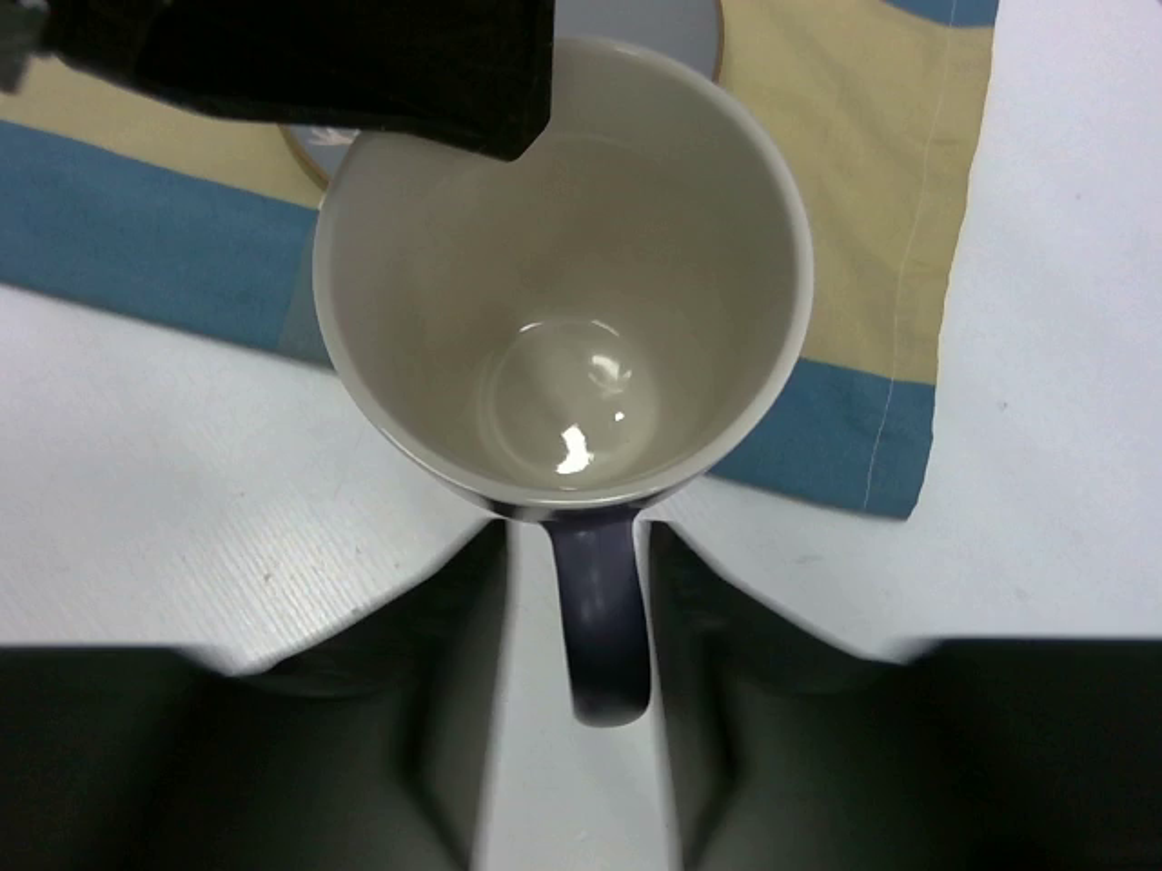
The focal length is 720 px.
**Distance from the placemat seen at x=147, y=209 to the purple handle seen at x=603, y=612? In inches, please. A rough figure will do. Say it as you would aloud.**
twelve inches

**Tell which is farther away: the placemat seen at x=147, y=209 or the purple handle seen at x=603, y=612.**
the placemat

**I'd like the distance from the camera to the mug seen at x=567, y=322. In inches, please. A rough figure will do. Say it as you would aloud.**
seven inches

